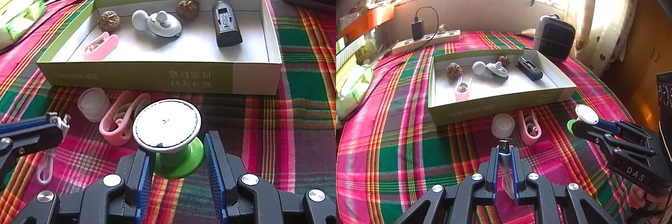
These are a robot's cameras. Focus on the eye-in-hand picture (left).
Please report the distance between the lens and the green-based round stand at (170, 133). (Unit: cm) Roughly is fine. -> 10 cm.
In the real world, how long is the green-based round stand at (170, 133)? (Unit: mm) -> 42 mm.
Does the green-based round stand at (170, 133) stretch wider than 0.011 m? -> Yes.
